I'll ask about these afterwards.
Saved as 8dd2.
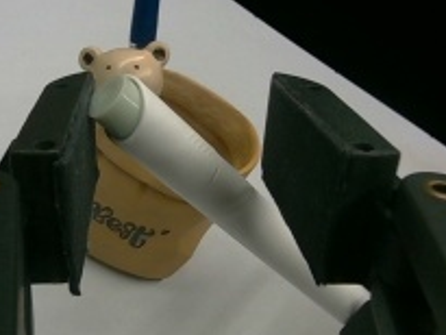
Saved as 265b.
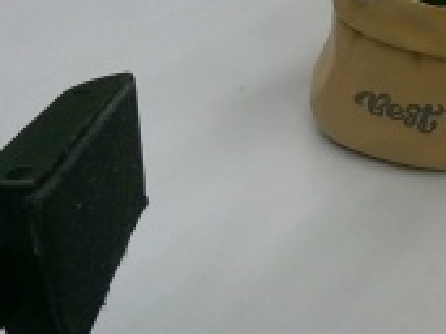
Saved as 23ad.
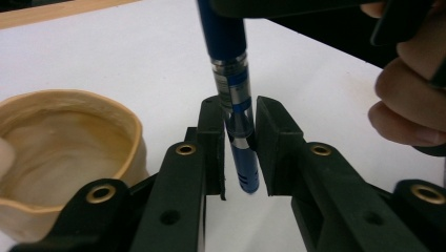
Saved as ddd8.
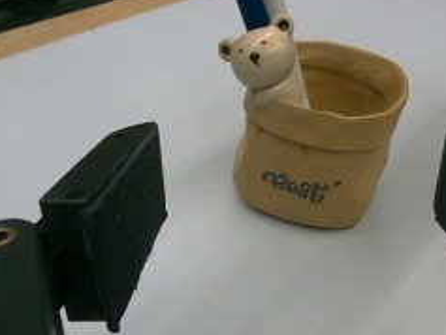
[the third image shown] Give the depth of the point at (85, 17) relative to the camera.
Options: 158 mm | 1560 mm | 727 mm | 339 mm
339 mm
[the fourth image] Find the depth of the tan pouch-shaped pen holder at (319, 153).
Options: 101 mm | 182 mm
182 mm
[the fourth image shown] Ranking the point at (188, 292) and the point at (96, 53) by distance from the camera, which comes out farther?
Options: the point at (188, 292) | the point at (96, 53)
the point at (96, 53)
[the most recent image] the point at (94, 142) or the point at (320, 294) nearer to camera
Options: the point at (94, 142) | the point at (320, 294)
the point at (320, 294)
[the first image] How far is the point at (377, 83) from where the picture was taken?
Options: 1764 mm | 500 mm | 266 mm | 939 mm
939 mm
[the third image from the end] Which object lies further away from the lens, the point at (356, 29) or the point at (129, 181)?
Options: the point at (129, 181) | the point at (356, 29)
the point at (356, 29)
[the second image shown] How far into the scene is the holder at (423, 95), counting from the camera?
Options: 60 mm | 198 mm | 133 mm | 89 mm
198 mm
